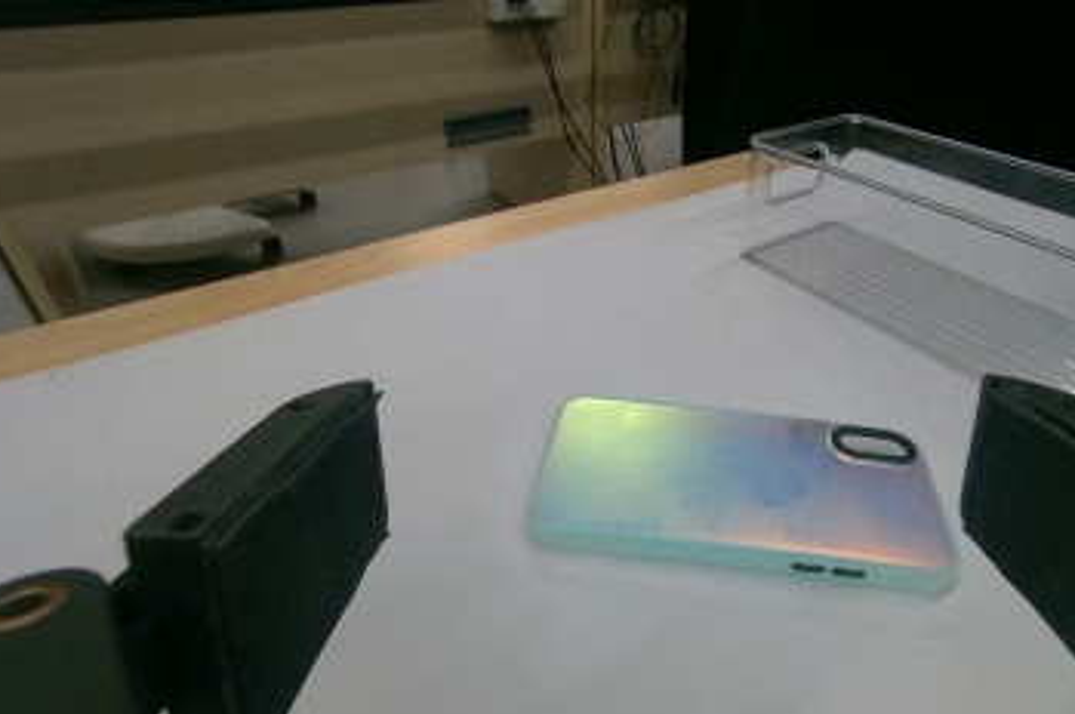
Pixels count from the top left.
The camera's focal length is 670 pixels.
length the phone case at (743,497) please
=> Around 14.7 cm, longest side.
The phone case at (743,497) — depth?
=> Close to 24.1 cm.
